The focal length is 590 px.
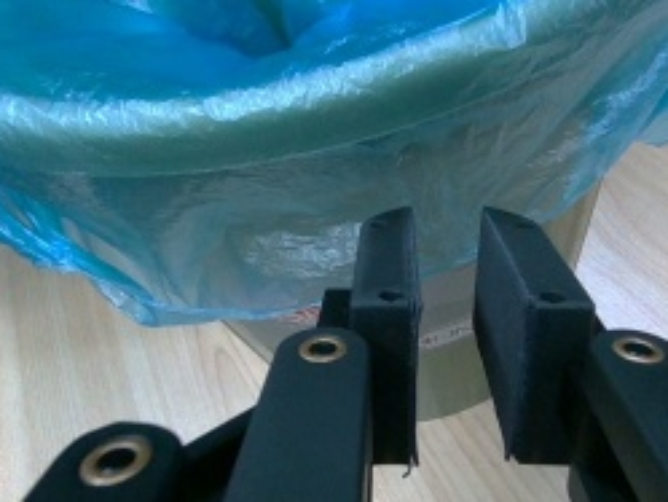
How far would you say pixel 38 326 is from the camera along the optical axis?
346 mm

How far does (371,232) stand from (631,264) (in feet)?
0.73

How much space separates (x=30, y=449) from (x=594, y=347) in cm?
30.1

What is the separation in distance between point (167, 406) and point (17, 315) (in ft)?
0.42

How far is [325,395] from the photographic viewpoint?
64 millimetres

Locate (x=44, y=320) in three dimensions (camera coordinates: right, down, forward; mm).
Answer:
(-163, 39, 348)

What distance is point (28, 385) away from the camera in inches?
12.71

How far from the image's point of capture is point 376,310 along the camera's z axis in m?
0.07

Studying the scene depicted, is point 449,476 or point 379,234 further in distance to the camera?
point 449,476

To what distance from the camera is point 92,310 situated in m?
0.34

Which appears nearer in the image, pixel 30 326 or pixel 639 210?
pixel 639 210

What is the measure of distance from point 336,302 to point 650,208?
10.09 inches

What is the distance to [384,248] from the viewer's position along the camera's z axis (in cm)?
8.9

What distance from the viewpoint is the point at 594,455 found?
71mm

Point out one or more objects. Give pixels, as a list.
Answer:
- smooth pale bin (452, 355)
- bag (264, 84)

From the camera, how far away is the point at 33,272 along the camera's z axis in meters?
0.37

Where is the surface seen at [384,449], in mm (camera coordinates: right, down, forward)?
(7, 27, 79)

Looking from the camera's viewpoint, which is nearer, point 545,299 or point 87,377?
point 545,299
